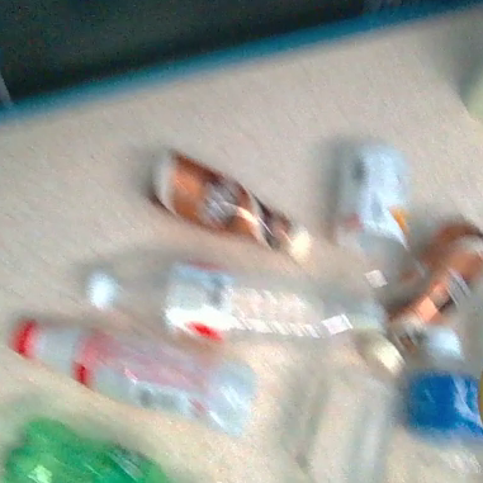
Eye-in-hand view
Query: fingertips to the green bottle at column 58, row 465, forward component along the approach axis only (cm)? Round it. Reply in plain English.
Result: Close to 15 cm.
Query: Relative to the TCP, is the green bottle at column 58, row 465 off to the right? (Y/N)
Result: N
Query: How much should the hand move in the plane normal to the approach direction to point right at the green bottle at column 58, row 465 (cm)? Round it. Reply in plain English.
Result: You'd move 12 cm to the left and 25 cm down.
